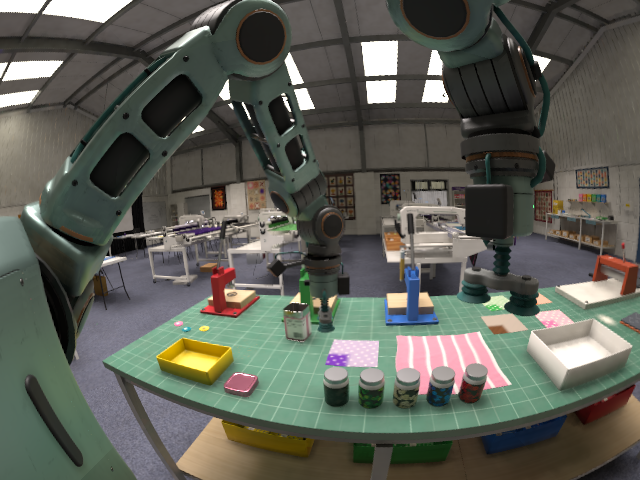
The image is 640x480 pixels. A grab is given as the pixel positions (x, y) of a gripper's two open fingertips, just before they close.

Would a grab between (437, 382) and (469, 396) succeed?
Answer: No

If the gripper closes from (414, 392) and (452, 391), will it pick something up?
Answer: No

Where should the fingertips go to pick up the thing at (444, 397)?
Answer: [[425, 381], [458, 386]]

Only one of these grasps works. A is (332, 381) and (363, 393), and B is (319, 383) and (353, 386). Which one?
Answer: B

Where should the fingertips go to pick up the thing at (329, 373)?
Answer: [[319, 385], [353, 383]]

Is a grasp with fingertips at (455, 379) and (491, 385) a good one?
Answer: Yes

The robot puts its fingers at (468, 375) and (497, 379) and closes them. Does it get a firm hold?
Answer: No

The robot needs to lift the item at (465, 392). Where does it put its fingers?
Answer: [[458, 378], [489, 383]]

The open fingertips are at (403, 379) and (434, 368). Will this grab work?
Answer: No

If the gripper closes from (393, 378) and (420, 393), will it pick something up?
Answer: Yes

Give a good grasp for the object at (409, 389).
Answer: [[390, 384], [423, 386]]

